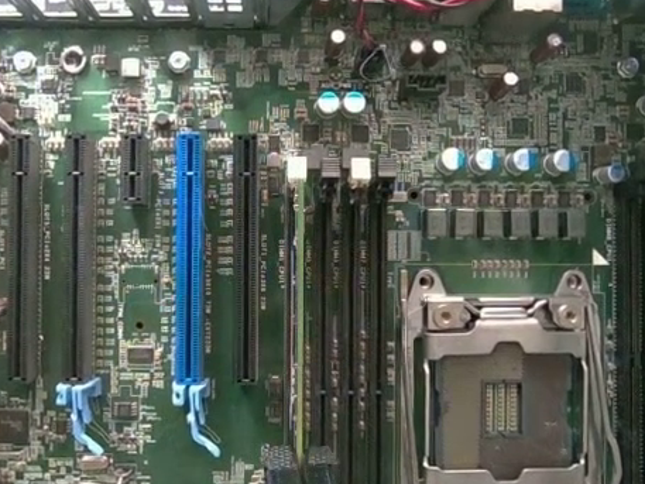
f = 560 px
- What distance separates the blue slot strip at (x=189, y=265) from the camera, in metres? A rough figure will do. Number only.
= 0.20
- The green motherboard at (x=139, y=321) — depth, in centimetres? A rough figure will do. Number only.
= 20
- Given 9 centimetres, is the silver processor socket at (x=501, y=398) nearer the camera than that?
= no
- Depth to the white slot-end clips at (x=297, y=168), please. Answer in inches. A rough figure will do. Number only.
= 8
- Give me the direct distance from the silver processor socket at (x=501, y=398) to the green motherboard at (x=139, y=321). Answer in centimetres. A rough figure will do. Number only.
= 14
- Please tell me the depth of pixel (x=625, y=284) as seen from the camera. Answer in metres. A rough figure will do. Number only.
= 0.22
